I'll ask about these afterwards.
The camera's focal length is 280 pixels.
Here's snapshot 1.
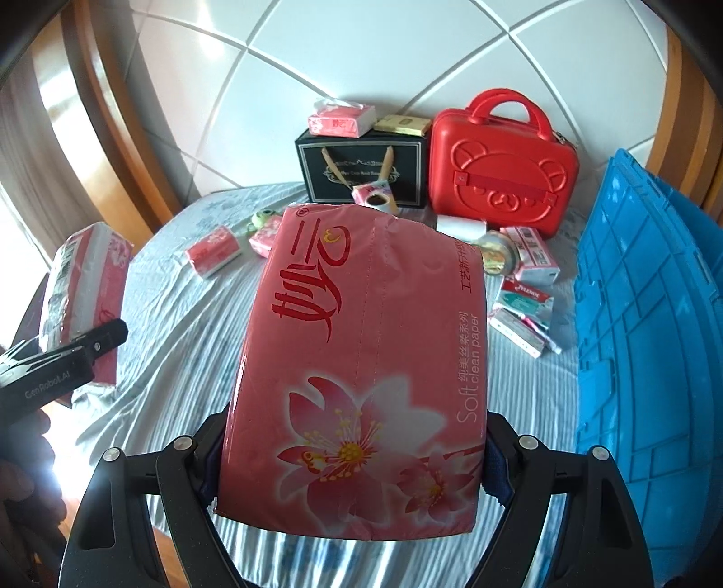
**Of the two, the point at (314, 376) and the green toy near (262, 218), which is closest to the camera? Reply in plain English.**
Between the point at (314, 376) and the green toy near (262, 218), the one that comes first in depth is the point at (314, 376).

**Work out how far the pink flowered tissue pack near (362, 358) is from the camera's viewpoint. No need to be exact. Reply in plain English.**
Looking through the camera, the pink flowered tissue pack near (362, 358) is about 8 cm away.

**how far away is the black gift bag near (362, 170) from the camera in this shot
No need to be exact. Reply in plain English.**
From the lens, the black gift bag near (362, 170) is about 55 cm away.

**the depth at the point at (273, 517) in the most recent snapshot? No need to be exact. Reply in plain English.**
The range from the camera to the point at (273, 517) in the most recent snapshot is 6 cm.

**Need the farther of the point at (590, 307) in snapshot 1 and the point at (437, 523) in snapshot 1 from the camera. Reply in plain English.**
Checking the point at (590, 307) in snapshot 1 against the point at (437, 523) in snapshot 1, the farther from the camera turns out to be the point at (590, 307) in snapshot 1.

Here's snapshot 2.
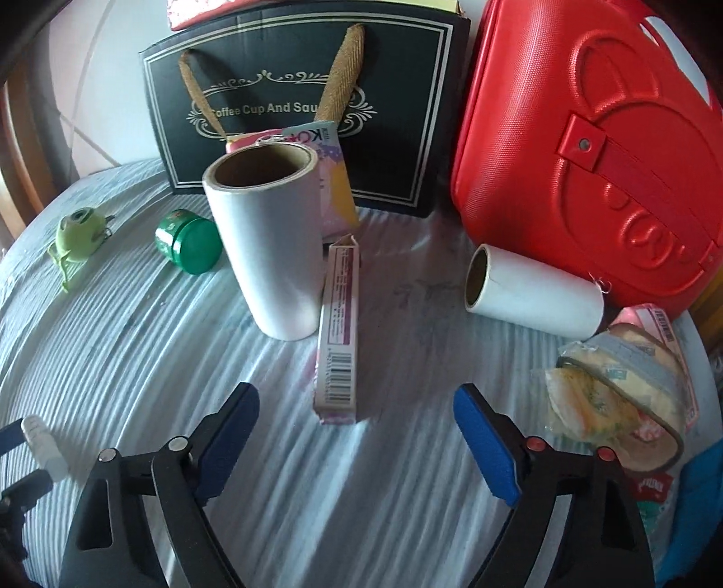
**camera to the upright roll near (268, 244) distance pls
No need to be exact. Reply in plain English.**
In camera coordinates, the upright roll near (268, 244) has a depth of 10 cm.

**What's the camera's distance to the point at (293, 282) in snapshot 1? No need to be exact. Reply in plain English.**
The camera sees the point at (293, 282) in snapshot 1 at a depth of 9 cm.

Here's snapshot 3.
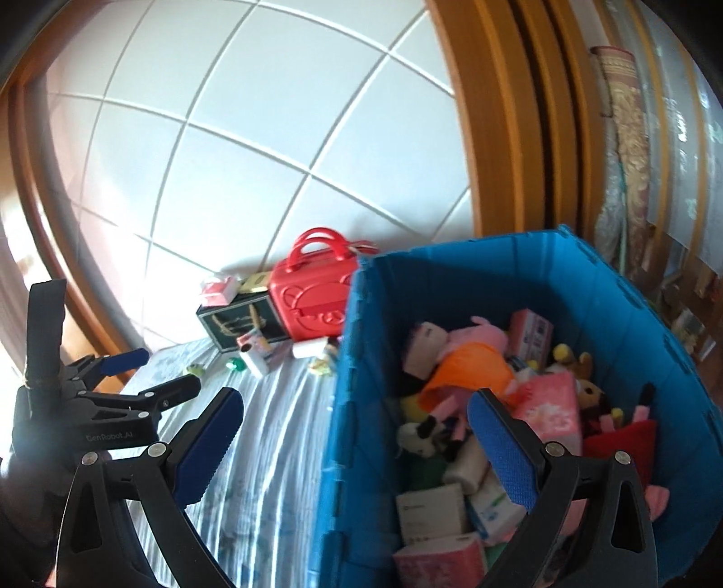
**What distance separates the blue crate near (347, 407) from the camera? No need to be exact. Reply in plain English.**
The camera's distance to the blue crate near (347, 407) comes out to 24 cm.

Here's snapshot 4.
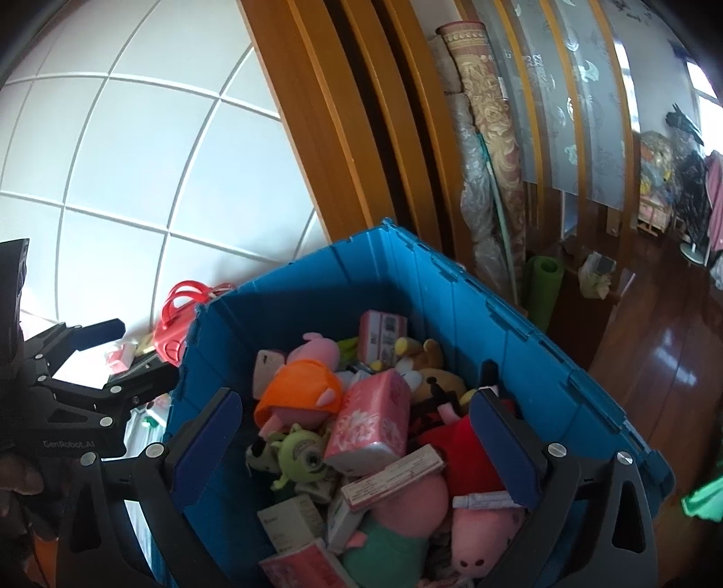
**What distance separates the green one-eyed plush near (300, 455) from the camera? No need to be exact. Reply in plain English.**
From where the picture was taken, the green one-eyed plush near (300, 455) is about 29 cm away.

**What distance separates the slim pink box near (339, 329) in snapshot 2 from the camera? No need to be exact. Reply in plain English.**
Judging by eye, the slim pink box near (339, 329) in snapshot 2 is 13 cm from the camera.

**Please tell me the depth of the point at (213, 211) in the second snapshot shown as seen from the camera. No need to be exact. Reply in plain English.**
Relative to the camera, the point at (213, 211) in the second snapshot shown sits at a depth of 9 cm.

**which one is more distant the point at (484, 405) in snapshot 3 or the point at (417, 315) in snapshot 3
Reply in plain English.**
Comparing how far the point at (484, 405) in snapshot 3 and the point at (417, 315) in snapshot 3 are from the camera, the farther is the point at (417, 315) in snapshot 3.

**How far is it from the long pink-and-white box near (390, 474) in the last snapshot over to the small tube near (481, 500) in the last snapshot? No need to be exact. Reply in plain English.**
Between the long pink-and-white box near (390, 474) in the last snapshot and the small tube near (481, 500) in the last snapshot, the distance is 9 cm.

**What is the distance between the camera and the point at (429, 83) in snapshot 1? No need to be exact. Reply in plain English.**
The point at (429, 83) in snapshot 1 appears at a camera distance of 45 cm.

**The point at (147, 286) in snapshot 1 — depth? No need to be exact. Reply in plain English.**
The z-distance from the camera to the point at (147, 286) in snapshot 1 is 58 cm.

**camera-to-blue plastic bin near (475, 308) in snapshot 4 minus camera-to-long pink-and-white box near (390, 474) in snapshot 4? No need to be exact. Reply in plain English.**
From the viewpoint, the blue plastic bin near (475, 308) in snapshot 4 is farther than the long pink-and-white box near (390, 474) in snapshot 4 by approximately 5 cm.

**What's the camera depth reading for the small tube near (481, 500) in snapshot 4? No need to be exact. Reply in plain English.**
The image puts the small tube near (481, 500) in snapshot 4 at a depth of 18 cm.

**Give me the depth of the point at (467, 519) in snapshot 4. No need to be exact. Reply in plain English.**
The estimated depth of the point at (467, 519) in snapshot 4 from the camera is 19 cm.

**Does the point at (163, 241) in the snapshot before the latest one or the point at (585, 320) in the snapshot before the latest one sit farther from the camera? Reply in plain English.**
Of the pair the point at (163, 241) in the snapshot before the latest one and the point at (585, 320) in the snapshot before the latest one, the one farther out is the point at (163, 241) in the snapshot before the latest one.

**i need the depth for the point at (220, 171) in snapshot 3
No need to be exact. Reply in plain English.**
The camera depth at the point at (220, 171) in snapshot 3 is 67 cm.

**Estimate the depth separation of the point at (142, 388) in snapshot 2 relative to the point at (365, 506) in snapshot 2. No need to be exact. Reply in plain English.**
Behind the point at (365, 506) in snapshot 2, at a greater camera distance, sits the point at (142, 388) in snapshot 2, by 2 cm.

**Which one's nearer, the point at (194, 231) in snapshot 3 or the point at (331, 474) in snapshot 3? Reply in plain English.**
Between the point at (194, 231) in snapshot 3 and the point at (331, 474) in snapshot 3, the one that comes first in depth is the point at (331, 474) in snapshot 3.

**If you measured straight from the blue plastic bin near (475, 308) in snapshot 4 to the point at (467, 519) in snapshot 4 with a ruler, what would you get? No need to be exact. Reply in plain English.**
The estimated distance from the point at (467, 519) in snapshot 4 to the blue plastic bin near (475, 308) in snapshot 4 is 22 cm.

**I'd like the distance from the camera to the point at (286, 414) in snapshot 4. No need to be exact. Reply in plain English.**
The image puts the point at (286, 414) in snapshot 4 at a depth of 34 cm.

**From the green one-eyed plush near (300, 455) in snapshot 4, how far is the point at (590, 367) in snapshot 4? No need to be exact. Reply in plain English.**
The real-world distance between the green one-eyed plush near (300, 455) in snapshot 4 and the point at (590, 367) in snapshot 4 is approximately 143 cm.

